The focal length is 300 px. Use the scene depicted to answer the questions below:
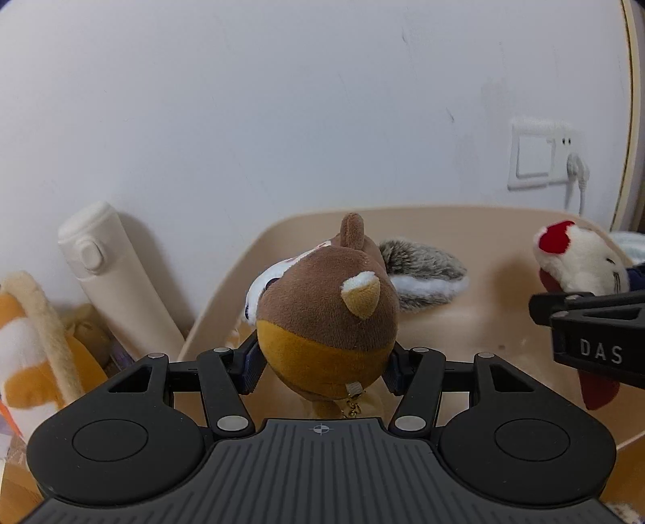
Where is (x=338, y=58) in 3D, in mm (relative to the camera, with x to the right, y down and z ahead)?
(14, -175, 212)

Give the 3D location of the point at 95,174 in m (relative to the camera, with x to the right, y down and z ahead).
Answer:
(-0.213, -0.085, 0.216)

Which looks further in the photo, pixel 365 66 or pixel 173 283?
pixel 173 283

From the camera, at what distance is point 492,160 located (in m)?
0.29

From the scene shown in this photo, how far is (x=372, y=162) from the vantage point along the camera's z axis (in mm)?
272

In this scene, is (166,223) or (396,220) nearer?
(396,220)

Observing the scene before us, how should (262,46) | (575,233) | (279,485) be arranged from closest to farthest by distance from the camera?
(279,485) < (575,233) < (262,46)

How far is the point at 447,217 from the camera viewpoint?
9.09 inches

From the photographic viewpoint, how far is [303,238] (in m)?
0.26

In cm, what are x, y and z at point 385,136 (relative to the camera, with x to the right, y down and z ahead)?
(5.9, -12.0, 26.0)

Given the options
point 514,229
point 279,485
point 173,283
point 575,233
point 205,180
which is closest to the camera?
point 279,485

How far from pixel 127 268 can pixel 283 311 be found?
0.20 meters

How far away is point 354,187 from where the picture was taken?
0.28 m

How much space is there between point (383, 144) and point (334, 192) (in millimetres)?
66

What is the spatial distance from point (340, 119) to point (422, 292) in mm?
167

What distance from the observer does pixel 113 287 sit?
21.1 cm

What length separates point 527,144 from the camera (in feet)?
0.93

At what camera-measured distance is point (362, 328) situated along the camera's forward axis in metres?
0.09

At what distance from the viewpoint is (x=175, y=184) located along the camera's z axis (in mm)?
244

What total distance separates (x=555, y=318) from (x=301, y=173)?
229 mm

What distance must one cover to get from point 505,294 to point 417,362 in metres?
0.21

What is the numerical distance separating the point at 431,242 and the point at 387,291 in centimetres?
16.4
